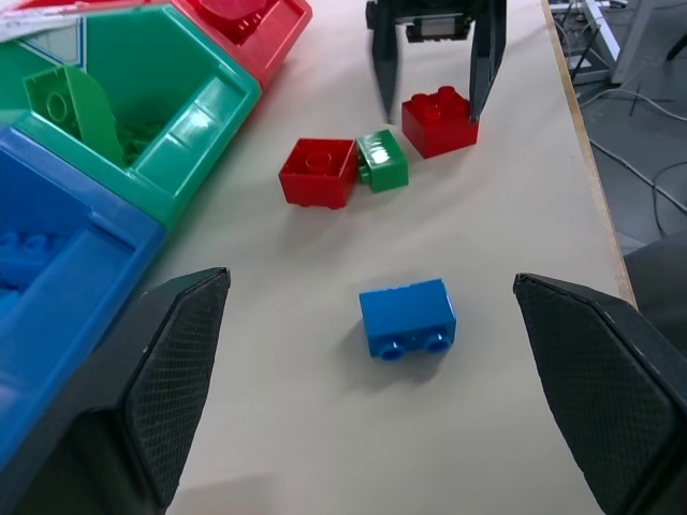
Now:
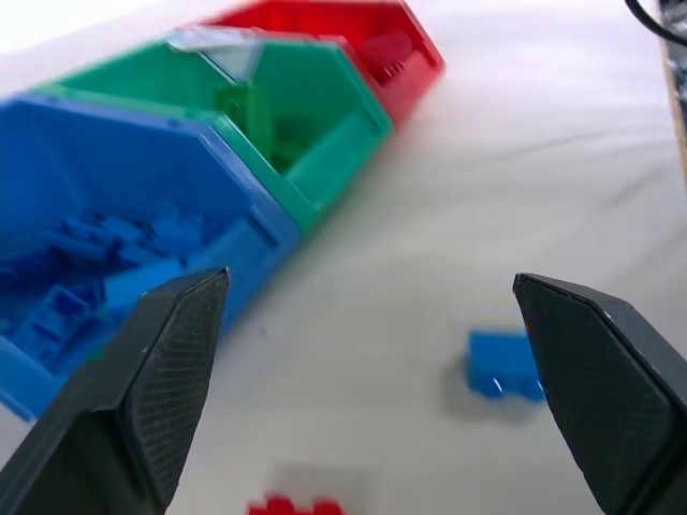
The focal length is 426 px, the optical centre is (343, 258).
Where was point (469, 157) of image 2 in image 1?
[349, 105]
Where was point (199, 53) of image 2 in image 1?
[16, 41]
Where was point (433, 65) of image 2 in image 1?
[296, 11]
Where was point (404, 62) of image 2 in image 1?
[259, 13]
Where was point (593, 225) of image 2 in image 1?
[477, 154]
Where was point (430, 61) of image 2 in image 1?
[292, 6]
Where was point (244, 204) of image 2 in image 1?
[83, 211]
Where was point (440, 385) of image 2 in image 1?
[339, 359]
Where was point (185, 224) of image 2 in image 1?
[28, 247]
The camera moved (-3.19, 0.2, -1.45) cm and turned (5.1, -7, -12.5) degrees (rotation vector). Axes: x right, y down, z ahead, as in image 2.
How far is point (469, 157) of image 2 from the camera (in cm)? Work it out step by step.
Match in image 1: (349, 105)
Lens distortion: small
With the camera's turn undone = (349, 105) rotated by (-5.1, 7, 12.5) degrees = (429, 155)
Shift in x = 429 - 469 = -40 px
Pixels from centre = 429 - 343 = 86 px
Depth = (focal length * move right - pixels from centre * move ahead) / shift = (426 * (-3.19) - 86 * (-1.45)) / (-40) = (-1358.94 - (-124.7)) / (-40) = -1234.24 / (-40) = 30.9 cm
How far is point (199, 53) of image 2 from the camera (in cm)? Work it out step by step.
Match in image 1: (16, 41)
Lens distortion: small
With the camera's turn undone = (16, 41) rotated by (-5.1, 7, 12.5) degrees = (146, 48)
Shift in x = 146 - 199 = -53 px
Pixels from centre = 146 - 343 = -197 px
Depth = (focal length * move right - pixels from centre * move ahead) / shift = (426 * (-3.19) - (-197) * (-1.45)) / (-53) = (-1358.94 - 285.65) / (-53) = -1644.59 / (-53) = 31.0 cm
